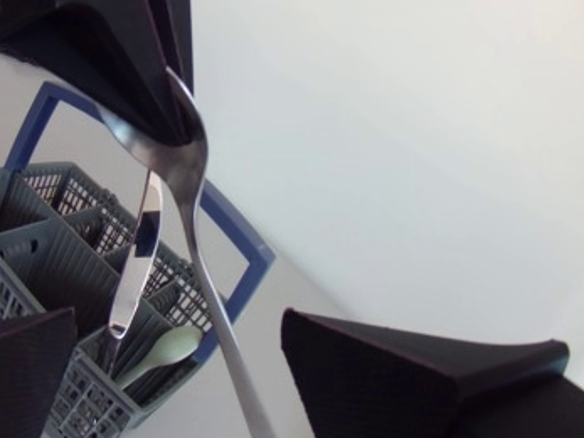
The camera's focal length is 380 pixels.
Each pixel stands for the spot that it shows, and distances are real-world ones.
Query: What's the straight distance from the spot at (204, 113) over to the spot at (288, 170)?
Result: Around 235 millimetres
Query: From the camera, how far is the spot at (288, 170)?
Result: Around 782 millimetres
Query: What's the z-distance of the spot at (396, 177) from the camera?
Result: Around 718 millimetres
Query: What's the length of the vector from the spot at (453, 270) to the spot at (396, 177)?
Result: Around 210 millimetres
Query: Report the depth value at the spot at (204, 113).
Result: Around 822 millimetres
